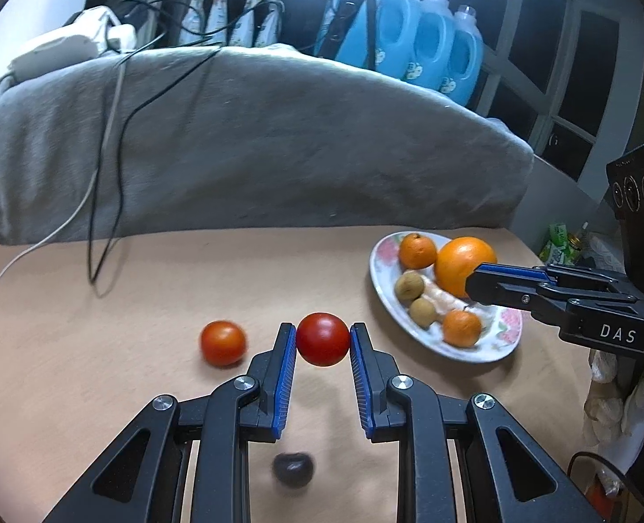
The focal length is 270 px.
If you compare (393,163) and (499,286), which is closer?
(499,286)

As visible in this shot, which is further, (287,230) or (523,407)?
(287,230)

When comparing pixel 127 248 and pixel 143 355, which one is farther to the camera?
pixel 127 248

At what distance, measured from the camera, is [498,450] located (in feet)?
0.148

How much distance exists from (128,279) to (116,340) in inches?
2.53

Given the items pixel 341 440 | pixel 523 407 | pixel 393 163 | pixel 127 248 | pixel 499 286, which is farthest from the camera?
pixel 393 163

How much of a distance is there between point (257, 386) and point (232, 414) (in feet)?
0.047

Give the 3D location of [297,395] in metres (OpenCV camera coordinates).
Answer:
(-0.017, 0.091, 0.170)

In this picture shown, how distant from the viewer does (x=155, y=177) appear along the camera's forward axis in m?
0.217

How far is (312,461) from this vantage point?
125 mm

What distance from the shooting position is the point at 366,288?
0.870ft

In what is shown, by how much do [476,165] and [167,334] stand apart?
423mm

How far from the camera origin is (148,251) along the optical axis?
0.232 m

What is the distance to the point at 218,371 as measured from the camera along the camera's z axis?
0.553ft

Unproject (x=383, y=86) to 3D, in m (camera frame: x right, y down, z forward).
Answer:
(0.062, -0.176, 0.227)

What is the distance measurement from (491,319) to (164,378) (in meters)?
0.293

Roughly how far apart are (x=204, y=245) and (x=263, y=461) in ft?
0.673

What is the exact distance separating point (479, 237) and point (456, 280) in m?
0.219

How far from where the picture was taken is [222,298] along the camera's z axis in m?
0.217

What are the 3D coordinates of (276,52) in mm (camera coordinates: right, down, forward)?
(-41, -186, 188)

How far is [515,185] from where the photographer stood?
376 millimetres

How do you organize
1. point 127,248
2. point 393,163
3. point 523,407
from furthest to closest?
point 393,163
point 127,248
point 523,407

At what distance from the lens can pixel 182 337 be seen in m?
0.180
